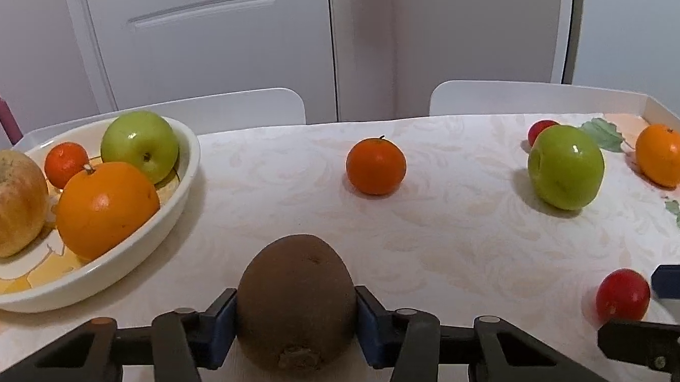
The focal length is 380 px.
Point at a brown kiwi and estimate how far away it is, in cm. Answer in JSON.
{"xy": [297, 309], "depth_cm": 12.4}
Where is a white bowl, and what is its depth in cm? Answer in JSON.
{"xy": [111, 266], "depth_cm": 16.4}
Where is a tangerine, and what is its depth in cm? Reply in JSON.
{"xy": [108, 201], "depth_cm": 17.1}
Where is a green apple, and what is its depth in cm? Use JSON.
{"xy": [565, 163], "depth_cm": 17.8}
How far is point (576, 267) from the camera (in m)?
0.166
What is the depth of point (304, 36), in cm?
105.9
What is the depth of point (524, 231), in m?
0.192
